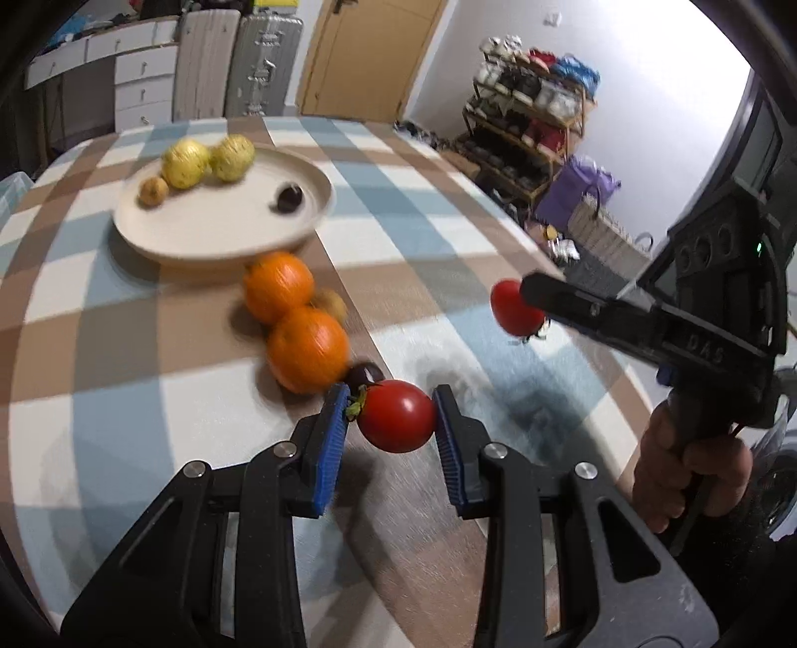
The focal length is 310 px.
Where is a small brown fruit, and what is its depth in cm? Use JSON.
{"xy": [328, 300], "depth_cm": 17.4}
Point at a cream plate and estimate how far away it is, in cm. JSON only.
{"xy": [214, 221], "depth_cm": 21.8}
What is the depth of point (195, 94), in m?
1.05
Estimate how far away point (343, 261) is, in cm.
23.7
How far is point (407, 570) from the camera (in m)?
0.11
